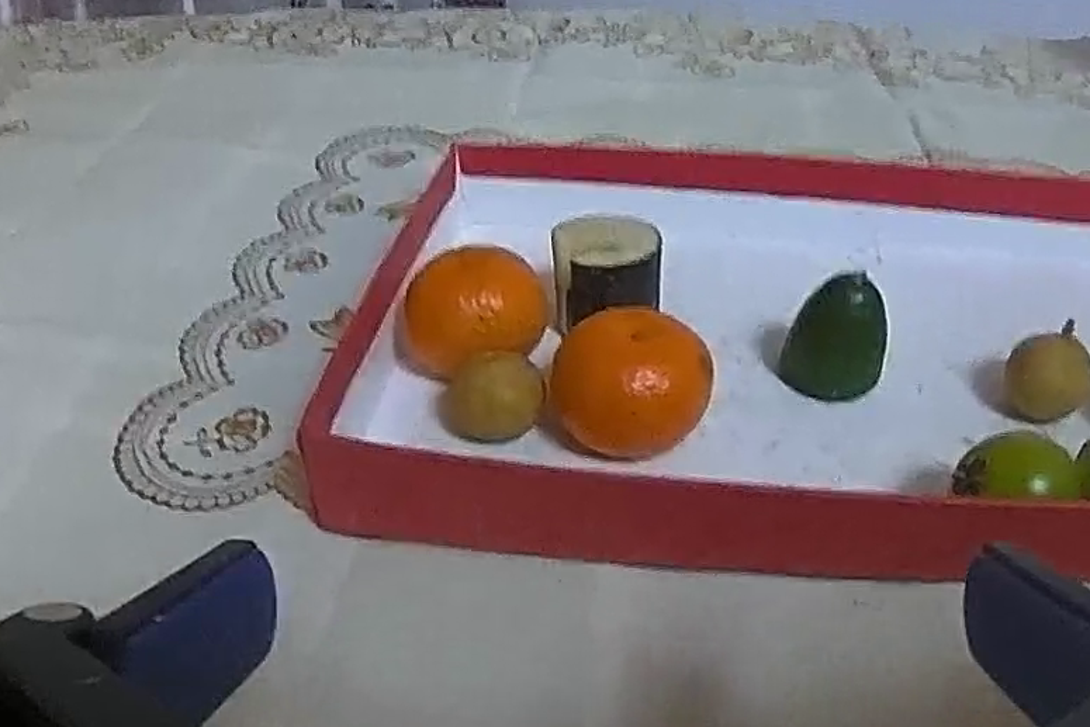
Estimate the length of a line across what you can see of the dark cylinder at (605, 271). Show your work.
Actual span: about 3.4 cm
Edges: (553, 276), (661, 266)
Apparent span = sqrt((661 - 553)^2 + (276 - 266)^2) = 108 px
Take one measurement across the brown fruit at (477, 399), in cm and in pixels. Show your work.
Actual span: about 3.3 cm
Edges: (436, 405), (545, 391)
Apparent span = sqrt((545 - 436)^2 + (405 - 391)^2) = 110 px
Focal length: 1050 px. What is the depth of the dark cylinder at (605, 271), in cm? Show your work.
Depth = focal length * actual span / apparent span = 1050 * 3.4 / 108 = 33.1 cm
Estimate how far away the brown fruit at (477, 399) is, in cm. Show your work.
Depth = focal length * actual span / apparent span = 1050 * 3.3 / 110 = 31.5 cm
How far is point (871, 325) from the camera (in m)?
0.314
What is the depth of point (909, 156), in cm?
50.6
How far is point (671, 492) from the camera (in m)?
0.243
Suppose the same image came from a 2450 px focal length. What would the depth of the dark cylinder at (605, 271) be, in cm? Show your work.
Depth = focal length * actual span / apparent span = 2450 * 3.4 / 108 = 77.1 cm
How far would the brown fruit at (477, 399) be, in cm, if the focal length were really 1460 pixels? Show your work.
Depth = focal length * actual span / apparent span = 1460 * 3.3 / 110 = 43.8 cm
